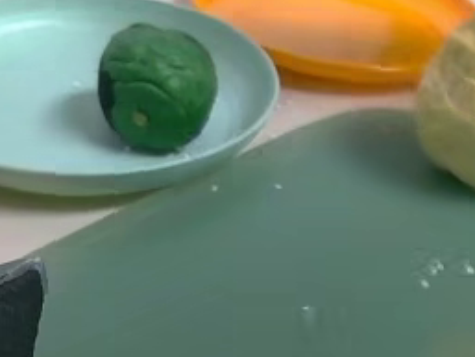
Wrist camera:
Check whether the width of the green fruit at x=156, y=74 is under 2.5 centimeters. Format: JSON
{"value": false}
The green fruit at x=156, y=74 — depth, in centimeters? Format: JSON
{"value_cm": 31.7}
